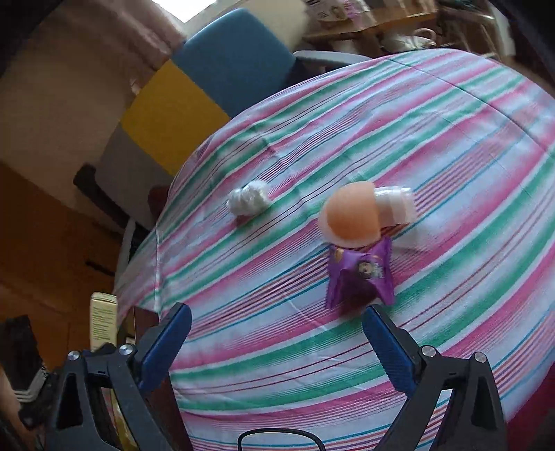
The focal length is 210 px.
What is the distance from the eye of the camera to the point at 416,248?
159 millimetres

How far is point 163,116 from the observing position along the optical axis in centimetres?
68.6

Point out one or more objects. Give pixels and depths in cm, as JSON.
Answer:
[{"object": "purple packet", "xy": [360, 278], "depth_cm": 15.1}, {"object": "white wad", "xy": [248, 200], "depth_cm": 27.4}, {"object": "orange cup", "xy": [350, 219], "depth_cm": 17.9}]

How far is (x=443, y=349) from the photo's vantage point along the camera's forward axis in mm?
109

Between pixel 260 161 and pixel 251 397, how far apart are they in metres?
0.341

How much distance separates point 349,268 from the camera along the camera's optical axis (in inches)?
6.15

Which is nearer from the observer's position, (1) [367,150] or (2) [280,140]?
(1) [367,150]

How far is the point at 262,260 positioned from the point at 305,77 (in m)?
0.805

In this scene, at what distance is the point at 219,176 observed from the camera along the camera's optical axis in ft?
1.222

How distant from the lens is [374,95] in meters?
0.259

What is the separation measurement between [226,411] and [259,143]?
405 mm

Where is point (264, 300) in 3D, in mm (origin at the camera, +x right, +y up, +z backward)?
(-13, -65, -231)

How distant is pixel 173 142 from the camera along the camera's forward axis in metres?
0.768

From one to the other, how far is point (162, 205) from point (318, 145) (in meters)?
0.787

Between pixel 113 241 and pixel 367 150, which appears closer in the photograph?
pixel 367 150

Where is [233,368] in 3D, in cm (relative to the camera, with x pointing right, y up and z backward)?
(-4.8, -14.4, -21.1)

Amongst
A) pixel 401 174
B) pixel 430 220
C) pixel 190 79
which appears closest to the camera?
pixel 430 220

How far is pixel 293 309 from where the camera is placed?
0.206 metres
